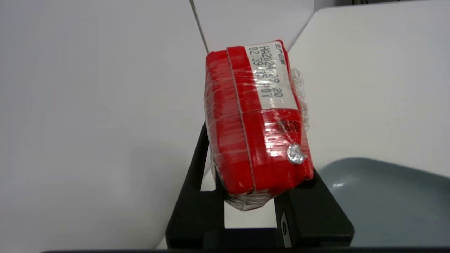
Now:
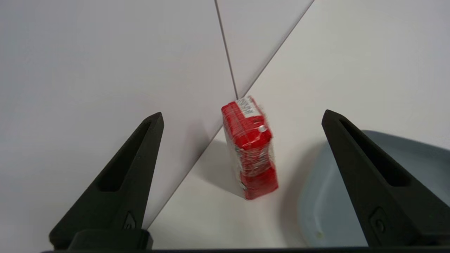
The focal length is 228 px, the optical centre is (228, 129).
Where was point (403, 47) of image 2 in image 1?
[404, 65]
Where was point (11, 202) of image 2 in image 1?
out of view
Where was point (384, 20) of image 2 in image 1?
[381, 38]
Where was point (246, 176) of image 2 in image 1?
moved
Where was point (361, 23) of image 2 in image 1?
[359, 42]
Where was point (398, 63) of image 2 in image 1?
[400, 81]
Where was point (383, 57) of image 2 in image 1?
[384, 75]
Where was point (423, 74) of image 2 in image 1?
[428, 90]
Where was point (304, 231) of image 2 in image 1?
out of view
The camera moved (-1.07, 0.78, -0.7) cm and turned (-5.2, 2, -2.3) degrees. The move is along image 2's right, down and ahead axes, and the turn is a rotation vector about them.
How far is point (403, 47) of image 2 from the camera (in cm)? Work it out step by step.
Match in image 1: (404, 65)
Lens distortion: small
Without the rotation = (404, 65) rotated by (5.2, -2, 2.3) degrees = (399, 51)
Disparity in x = 399 - 403 = -4 px, too small to triangulate
Depth ~ 33.1 cm
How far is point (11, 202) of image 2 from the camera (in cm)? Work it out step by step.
Match in image 1: out of view, so can't triangulate
Depth ~ 13.3 cm
